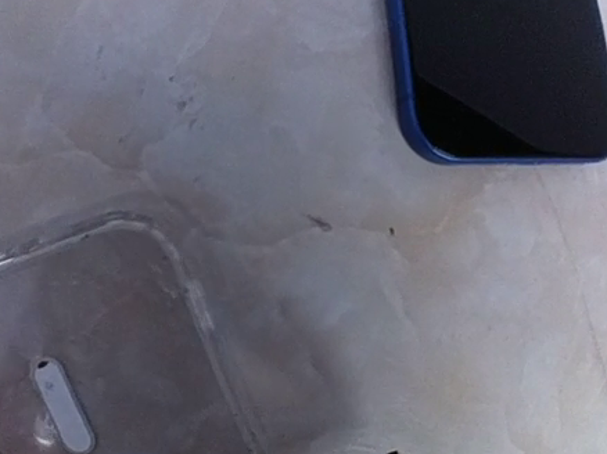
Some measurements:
Query: Of the two, the point at x=585, y=68 and the point at x=82, y=177, which is closest to the camera?
Result: the point at x=82, y=177
Query: How far is the point at x=329, y=352 to the point at x=387, y=169?
Result: 4.4 cm
Query: In the actual world, the point at x=499, y=295 is how far from the point at x=424, y=410?
Result: 3.5 cm
Query: How far is the point at x=329, y=352 from where the picture was taken?
Result: 10.6 cm
Query: Distance of the point at x=585, y=68 relative to the point at x=477, y=320?
Result: 7.8 cm
